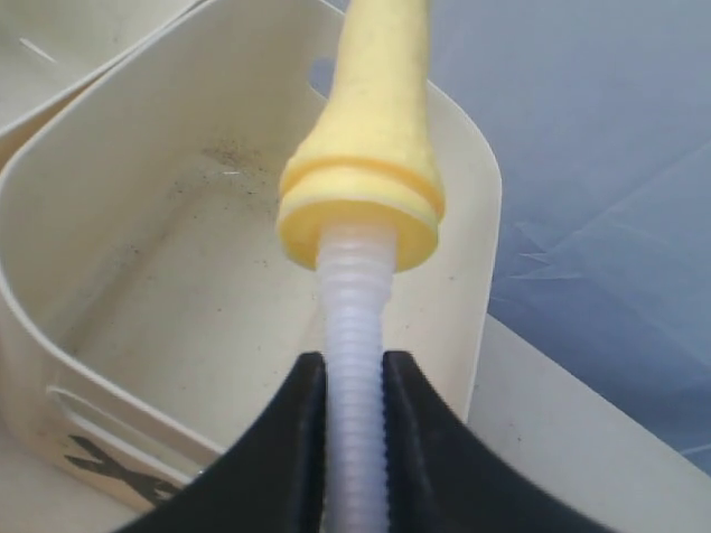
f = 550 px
Query: How far off is the pale ribbed tube at (356, 290) from whoever took this picture?
[a] 0.108 m
[b] 0.176 m
[c] 0.285 m
Result: [a]
Query: How far off is point (298, 213) from whoever took this picture?
[a] 0.079 m
[b] 0.056 m
[c] 0.111 m
[d] 0.039 m
Result: [c]
Query: How far off is point (108, 218) from whoever took this picture?
[a] 0.452 m
[b] 0.282 m
[c] 1.161 m
[d] 0.724 m
Result: [b]
Query: How far off is point (254, 391) from whoever took this picture?
[a] 0.325 m
[b] 0.632 m
[c] 1.227 m
Result: [a]
Query: How far off is point (193, 289) from whoever took this picture?
[a] 1.108 m
[b] 0.610 m
[c] 2.013 m
[d] 0.336 m
Result: [d]
Query: How far off is point (489, 64) from whoever took this picture?
[a] 0.274 m
[b] 0.741 m
[c] 0.450 m
[d] 1.220 m
Result: [c]
Query: distance point (489, 64) and the pale ribbed tube at (356, 290)
[a] 0.210 m
[b] 0.398 m
[c] 1.432 m
[d] 0.755 m
Result: [b]
